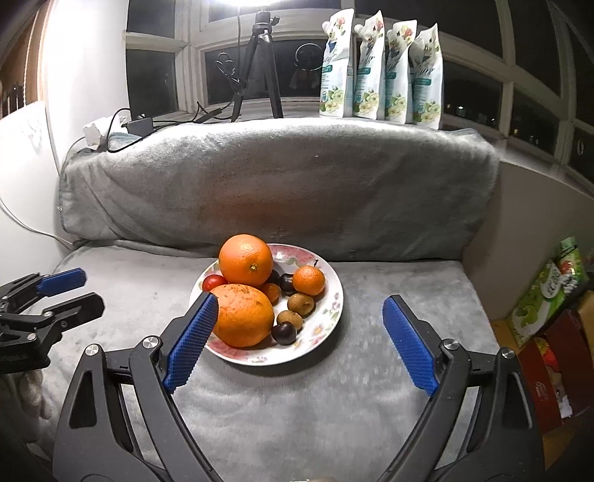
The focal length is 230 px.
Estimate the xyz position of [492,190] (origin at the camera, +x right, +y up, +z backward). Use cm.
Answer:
(27.8, 6.4, -23.6)

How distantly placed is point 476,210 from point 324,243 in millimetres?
237

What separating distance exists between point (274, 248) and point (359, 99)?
32.2 centimetres

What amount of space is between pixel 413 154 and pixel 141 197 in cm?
38.9

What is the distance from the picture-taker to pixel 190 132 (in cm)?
25.9

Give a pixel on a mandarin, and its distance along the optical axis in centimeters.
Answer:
(308, 280), 24.8 centimeters

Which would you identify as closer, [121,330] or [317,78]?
[121,330]

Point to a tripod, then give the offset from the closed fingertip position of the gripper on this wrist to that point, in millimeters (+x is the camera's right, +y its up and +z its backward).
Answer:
(270,74), offset (-44, 279, -154)

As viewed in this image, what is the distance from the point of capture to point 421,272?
30.1cm

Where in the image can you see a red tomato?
(212, 283)

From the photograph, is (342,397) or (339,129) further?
(339,129)

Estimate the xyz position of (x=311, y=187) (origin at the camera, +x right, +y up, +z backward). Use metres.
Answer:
(0.015, 0.057, -0.274)

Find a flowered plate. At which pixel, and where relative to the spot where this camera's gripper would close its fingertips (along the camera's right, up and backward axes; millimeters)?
(331, 297), offset (36, -35, -123)

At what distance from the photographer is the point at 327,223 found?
0.997 feet

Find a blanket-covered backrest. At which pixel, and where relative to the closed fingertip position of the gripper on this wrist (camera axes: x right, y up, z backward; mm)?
(278,185), offset (-25, 95, -144)

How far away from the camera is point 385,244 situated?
12.22 inches

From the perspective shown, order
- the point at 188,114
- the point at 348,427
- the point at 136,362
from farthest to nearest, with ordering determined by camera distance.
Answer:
the point at 188,114 > the point at 348,427 > the point at 136,362

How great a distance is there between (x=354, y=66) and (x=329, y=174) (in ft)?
0.85

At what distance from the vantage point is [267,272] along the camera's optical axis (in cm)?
25.1

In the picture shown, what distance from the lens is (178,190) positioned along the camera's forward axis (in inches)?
10.86

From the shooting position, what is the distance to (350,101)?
36.8 centimetres

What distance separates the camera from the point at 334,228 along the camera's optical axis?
30.7cm
